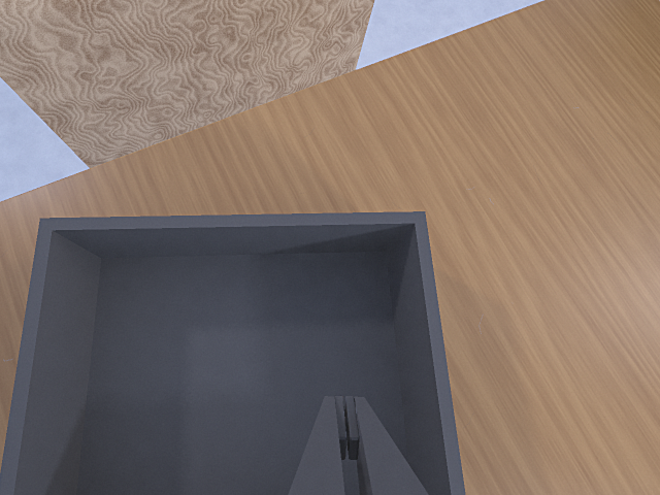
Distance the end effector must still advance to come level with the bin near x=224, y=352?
10.1 cm.

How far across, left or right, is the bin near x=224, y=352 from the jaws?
Left 6.0 cm.

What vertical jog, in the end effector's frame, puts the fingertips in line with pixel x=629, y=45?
Up 11.6 cm.

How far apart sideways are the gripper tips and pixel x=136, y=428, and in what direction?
Left 10.6 cm.

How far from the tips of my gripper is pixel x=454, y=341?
15.8 cm.

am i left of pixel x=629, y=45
Yes.

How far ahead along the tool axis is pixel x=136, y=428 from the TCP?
7.2 cm.

